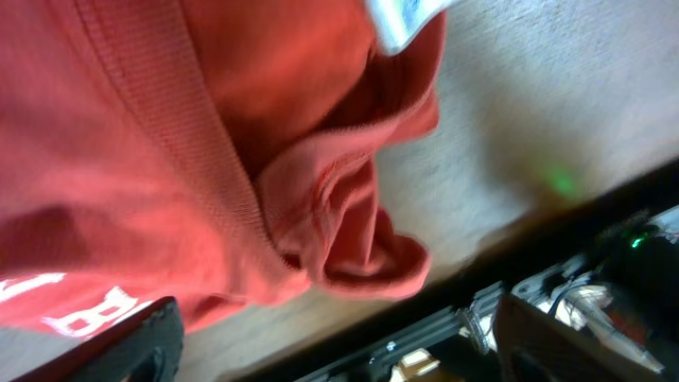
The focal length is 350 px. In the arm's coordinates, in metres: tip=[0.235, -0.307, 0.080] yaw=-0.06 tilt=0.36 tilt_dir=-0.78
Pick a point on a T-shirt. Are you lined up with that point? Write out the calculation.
T-shirt: at (250, 110)
Going straight down, the gripper lands at: (286, 144)
Offset right in the image ≈ -0.014 m
Offset up in the image ≈ 0.034 m
Image right, in the arm's axes = (cos(yaw), sin(yaw)) = (cos(-0.06), sin(-0.06)) = (0.998, -0.060)
Image up, in the arm's axes = (-sin(yaw), cos(yaw)) = (0.060, 0.998)
Move = offset right × image right + offset up × image up = -0.014 × (0.998, -0.060) + 0.034 × (0.060, 0.998) = (-0.012, 0.035) m
Target = tip + move = (0.235, -0.307) + (-0.012, 0.035) = (0.223, -0.272) m
Length of the move = √((-0.012)² + 0.035²) = 0.037 m
Lined up (within 0.02 m)? 0.037 ≥ 0.02, so no
